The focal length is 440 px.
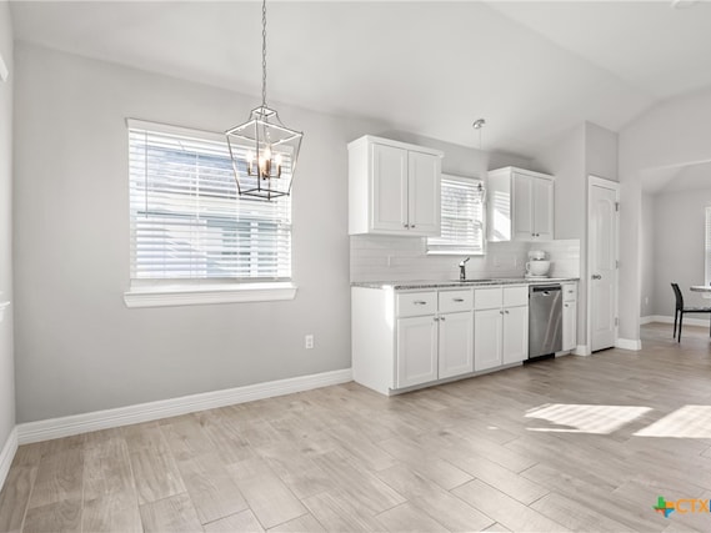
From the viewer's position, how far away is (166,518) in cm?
199

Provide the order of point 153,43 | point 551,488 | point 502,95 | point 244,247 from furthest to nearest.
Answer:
1. point 502,95
2. point 244,247
3. point 153,43
4. point 551,488

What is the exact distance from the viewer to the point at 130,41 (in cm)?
294

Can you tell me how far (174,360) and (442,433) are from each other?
2035 mm

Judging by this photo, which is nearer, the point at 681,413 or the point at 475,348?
the point at 681,413

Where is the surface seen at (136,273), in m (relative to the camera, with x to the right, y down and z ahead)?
(-1.59, 0.05, 3.20)

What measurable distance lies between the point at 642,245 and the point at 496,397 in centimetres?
620

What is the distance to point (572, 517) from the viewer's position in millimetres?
1948

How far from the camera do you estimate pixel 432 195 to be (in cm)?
436

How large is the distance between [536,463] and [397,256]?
8.06ft

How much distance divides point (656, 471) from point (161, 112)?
3.92 meters

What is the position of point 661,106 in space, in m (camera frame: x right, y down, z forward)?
(3.80, -1.98, 5.39)

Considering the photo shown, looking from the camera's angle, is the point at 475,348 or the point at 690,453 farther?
the point at 475,348

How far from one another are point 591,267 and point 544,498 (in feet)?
13.2

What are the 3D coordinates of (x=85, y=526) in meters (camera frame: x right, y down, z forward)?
(-1.19, 1.14, 1.94)

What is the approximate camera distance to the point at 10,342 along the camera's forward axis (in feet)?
8.83

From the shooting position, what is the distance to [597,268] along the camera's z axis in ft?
18.0

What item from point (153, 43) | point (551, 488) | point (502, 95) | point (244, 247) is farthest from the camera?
point (502, 95)

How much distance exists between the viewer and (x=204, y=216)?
11.4 feet

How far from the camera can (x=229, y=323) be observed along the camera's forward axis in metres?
3.55

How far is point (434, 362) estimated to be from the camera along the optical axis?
12.9ft

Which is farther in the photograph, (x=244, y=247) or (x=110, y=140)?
(x=244, y=247)

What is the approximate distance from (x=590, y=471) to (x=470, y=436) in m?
0.72
